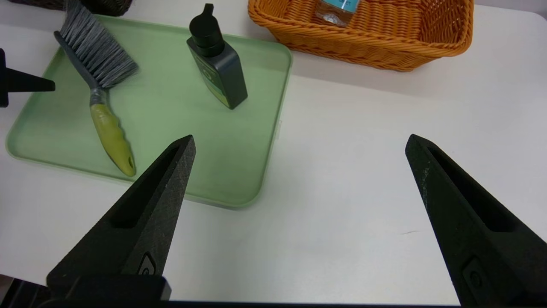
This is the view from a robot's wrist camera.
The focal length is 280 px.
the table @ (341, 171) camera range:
38.2 cm.
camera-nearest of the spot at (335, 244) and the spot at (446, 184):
The spot at (446, 184).
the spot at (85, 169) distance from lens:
38.8 cm.
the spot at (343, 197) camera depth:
36.9 cm.
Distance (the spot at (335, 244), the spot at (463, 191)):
28.7 cm.
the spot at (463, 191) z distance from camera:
8.2 cm.
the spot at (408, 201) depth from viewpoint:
36.5 cm.
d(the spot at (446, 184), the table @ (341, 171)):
30.3 cm.
